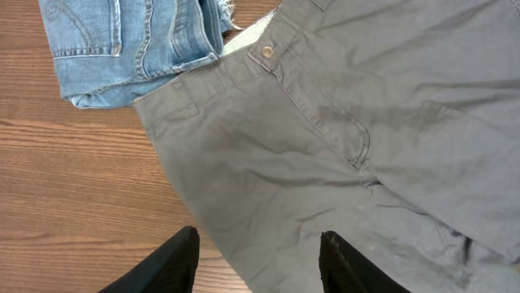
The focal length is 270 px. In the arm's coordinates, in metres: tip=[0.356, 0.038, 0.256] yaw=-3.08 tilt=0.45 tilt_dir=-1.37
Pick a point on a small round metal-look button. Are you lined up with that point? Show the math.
Small round metal-look button: at (268, 52)
Where the gripper would land: (272, 169)
Gap right in the image ~ -0.007 m
Gap up in the image ~ 0.156 m
Image right, in the arm's axes = (cos(yaw), sin(yaw)) = (cos(-3.08), sin(-3.08)) = (-0.998, -0.062)
Image up, in the arm's axes = (-sin(yaw), cos(yaw)) = (0.062, -0.998)
Move = gap right * image right + gap up * image up = -0.007 * (-0.998, -0.062) + 0.156 * (0.062, -0.998) = (0.017, -0.155) m
Goal = tip + move = (0.356, 0.038) + (0.017, -0.155) = (0.373, -0.117) m
Length of the move = sqrt(0.017**2 + (-0.155)**2) = 0.156 m
Lined up (within 0.02 m)? 0.156 >= 0.02, so no
